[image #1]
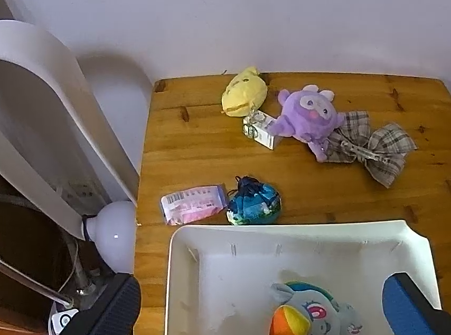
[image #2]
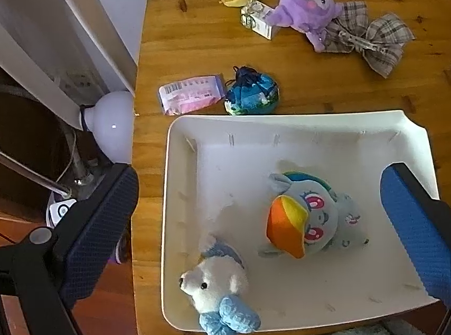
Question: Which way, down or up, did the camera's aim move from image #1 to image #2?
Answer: down

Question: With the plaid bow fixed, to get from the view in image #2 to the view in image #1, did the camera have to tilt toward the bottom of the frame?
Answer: no

